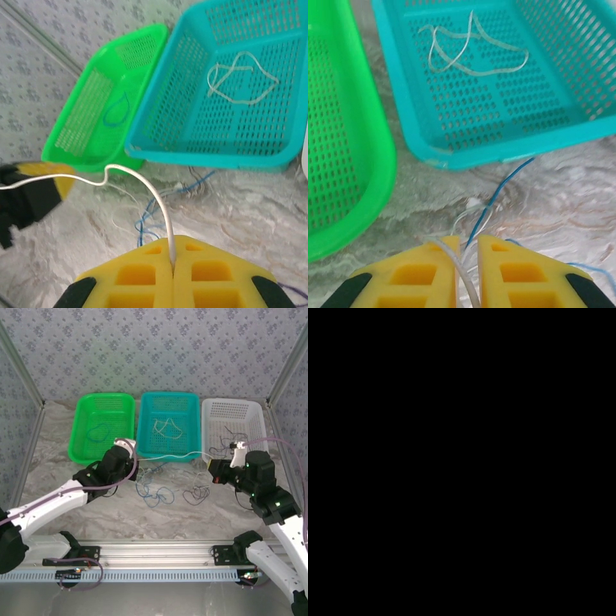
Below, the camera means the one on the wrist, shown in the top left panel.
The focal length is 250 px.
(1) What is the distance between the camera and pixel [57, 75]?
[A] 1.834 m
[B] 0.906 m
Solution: B
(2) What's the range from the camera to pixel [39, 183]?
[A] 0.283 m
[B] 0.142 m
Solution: A
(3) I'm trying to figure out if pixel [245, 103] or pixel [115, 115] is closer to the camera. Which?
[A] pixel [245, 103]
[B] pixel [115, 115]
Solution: A
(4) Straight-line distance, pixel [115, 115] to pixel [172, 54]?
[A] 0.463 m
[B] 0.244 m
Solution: B
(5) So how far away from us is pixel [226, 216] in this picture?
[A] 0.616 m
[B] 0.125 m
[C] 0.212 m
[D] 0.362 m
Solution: D
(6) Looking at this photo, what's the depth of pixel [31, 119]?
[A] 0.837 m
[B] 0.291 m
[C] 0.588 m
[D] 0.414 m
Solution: A
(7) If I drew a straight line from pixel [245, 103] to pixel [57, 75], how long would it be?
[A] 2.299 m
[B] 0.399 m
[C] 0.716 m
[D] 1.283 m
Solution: C
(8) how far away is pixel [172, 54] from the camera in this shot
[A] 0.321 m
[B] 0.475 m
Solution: B
